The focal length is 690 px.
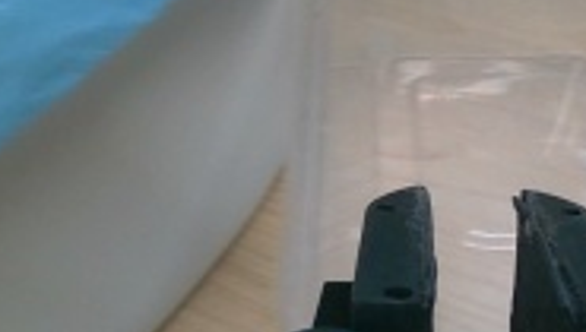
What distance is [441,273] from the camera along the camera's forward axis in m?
0.182

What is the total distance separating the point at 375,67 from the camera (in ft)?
0.793

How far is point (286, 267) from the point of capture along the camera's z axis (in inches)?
7.47

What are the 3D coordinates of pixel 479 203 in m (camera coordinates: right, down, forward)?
(0.055, 0.011, 0.197)

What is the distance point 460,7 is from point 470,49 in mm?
24

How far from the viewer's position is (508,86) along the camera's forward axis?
22.9 cm

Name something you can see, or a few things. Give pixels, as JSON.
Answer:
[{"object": "bin", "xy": [64, 260]}]

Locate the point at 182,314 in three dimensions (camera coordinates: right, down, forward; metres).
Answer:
(-0.028, 0.039, 0.184)

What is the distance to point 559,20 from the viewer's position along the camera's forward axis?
251 mm

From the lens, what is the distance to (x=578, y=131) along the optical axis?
0.212m

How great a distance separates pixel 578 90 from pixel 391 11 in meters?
0.077

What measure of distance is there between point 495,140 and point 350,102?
50 millimetres

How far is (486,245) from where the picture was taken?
0.187 m

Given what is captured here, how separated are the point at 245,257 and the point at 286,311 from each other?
0.023m

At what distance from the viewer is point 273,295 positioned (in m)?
0.184
